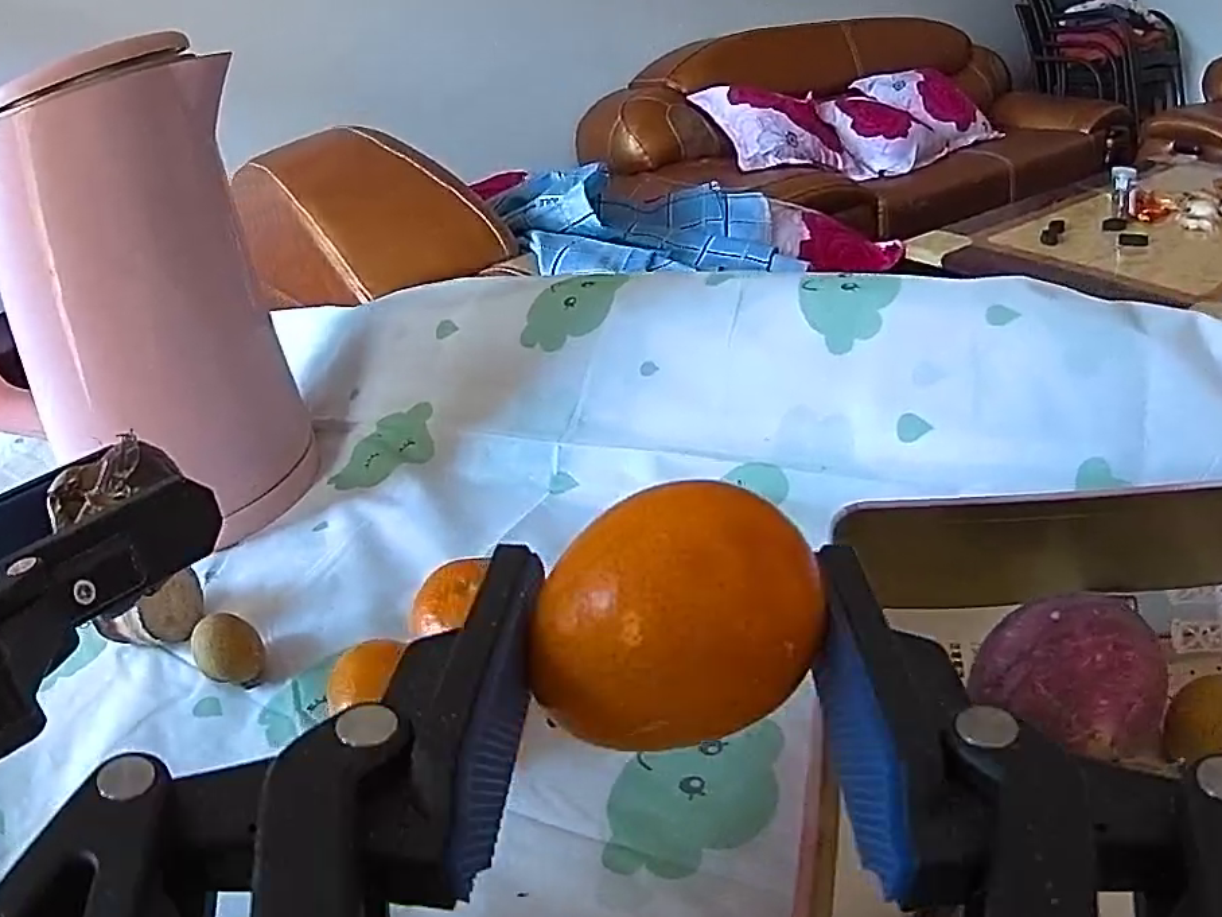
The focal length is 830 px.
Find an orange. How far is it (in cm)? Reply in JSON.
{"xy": [676, 613], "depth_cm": 9.5}
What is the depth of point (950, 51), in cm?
326.7
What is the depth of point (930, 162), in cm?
257.4
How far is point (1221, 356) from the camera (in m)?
0.276
